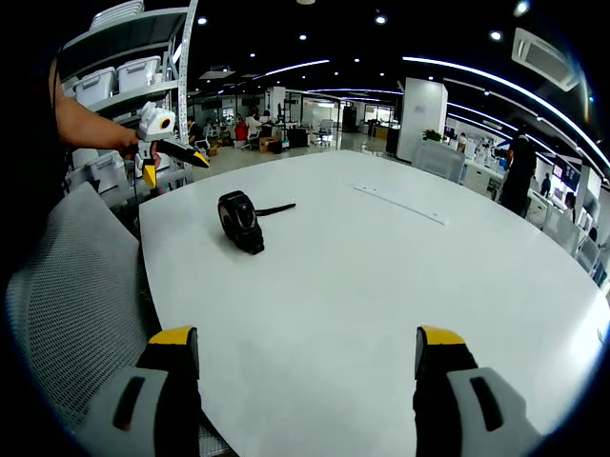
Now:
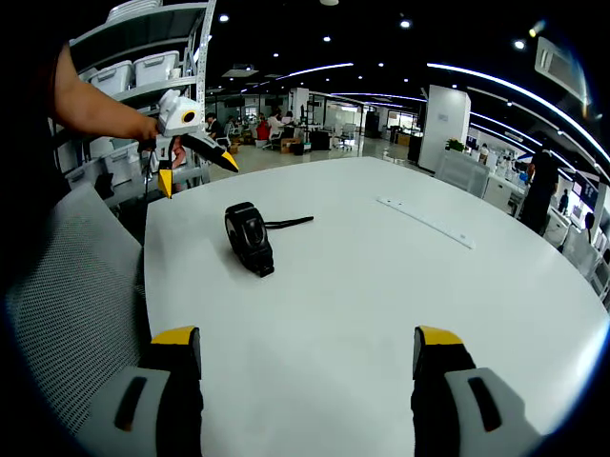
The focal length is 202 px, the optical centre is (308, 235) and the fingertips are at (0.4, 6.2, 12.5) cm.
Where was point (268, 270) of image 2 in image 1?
[259, 248]
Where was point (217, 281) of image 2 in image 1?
[212, 262]
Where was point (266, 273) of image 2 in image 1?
[258, 250]
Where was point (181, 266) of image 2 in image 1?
[179, 252]
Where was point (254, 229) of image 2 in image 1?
[246, 212]
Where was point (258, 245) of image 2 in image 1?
[250, 226]
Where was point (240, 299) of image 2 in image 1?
[234, 276]
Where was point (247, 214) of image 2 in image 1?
[239, 200]
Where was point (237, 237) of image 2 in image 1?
[231, 220]
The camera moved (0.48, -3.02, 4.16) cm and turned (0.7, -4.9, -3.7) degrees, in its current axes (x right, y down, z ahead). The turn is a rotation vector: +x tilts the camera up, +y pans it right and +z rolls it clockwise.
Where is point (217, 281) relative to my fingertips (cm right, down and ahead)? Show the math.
Match in image 1: (212, 262)
Lens distortion: too large to triangulate
Depth ≈ 26.8 cm
Right of the camera ≈ -13.2 cm
Down from the camera ≈ 6.7 cm
Offset = (right, down, depth) − fingertips = (-13.2, 6.7, 26.8) − (0.4, 6.2, 12.5) = (-13.6, 0.5, 14.3) cm
Would closing now pinch that exact spot? no
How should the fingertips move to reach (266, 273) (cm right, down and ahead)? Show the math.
Match in image 1: (258, 250)
Lens distortion: small
Without the rotation = (258, 250) rotated by (-0.7, 4.9, 3.7) degrees = (275, 250)
Disparity in y = 250 − 273 = -23 px
Pixels from centre = 250 − 235 = 15 px
Depth = (focal length × move down − pixels from centre × move ahead) / disparity = (202 × (-3.02) − 15 × 4.16) / (-23) = (-610.04 − 62.4) / (-23) = -672.44 / (-23) = 29.2 cm
Right of the camera ≈ -6.3 cm
Down from the camera ≈ 5.6 cm
Offset = (right, down, depth) − fingertips = (-6.3, 5.6, 29.2) − (0.4, 6.2, 12.5) = (-6.7, -0.6, 16.7) cm
Would closing now pinch that exact spot? no
